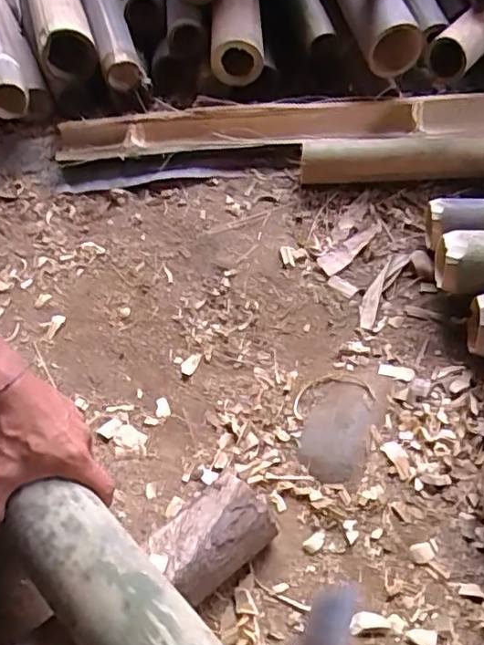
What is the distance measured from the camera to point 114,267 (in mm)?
760

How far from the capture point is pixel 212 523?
1.645ft

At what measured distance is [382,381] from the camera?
24.15 inches

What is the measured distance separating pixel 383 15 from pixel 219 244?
353 millimetres

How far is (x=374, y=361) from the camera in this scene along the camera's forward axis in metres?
0.638

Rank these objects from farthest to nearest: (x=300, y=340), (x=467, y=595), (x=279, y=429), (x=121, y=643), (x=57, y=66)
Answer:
(x=57, y=66)
(x=300, y=340)
(x=279, y=429)
(x=467, y=595)
(x=121, y=643)

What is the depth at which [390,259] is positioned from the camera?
71.9cm

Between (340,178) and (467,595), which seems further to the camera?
(340,178)

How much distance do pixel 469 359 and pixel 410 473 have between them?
6.05 inches

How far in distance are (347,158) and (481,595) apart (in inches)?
21.08

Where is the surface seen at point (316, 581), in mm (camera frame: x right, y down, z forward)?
(67, 234, 512)

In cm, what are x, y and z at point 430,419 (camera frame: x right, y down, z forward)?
(19.6, 10.1, 58.7)

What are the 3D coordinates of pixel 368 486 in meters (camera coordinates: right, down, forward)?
(0.123, 0.160, 0.549)

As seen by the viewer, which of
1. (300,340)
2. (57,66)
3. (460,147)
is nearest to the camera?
(300,340)

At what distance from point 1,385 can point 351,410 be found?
334 millimetres

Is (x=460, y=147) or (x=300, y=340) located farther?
(x=460, y=147)

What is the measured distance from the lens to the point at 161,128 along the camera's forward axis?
823mm

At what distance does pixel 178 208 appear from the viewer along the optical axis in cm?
79.7

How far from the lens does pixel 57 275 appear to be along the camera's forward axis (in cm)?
76.0

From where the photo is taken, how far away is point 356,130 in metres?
0.802

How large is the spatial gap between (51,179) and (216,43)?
0.999 ft

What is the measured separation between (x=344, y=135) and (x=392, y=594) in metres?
0.583
